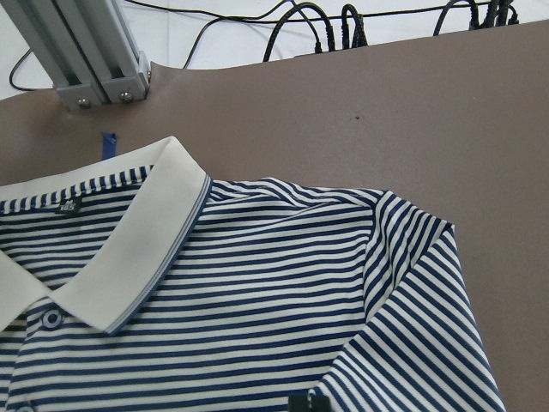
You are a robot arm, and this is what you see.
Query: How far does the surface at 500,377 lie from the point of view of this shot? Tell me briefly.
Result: Looks like 198 mm.
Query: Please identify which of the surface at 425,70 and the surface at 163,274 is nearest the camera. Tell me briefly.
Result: The surface at 163,274 is nearer the lens.
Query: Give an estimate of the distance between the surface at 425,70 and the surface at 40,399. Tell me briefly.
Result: Looks like 337 mm.
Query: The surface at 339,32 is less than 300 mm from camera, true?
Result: No.
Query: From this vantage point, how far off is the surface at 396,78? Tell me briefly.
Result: The surface at 396,78 sits about 316 mm away.
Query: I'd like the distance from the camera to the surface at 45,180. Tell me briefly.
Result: Roughly 276 mm.
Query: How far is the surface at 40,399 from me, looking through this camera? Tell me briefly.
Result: About 201 mm from the camera.
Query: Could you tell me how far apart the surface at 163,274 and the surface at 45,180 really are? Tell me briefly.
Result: Somewhere around 118 mm.
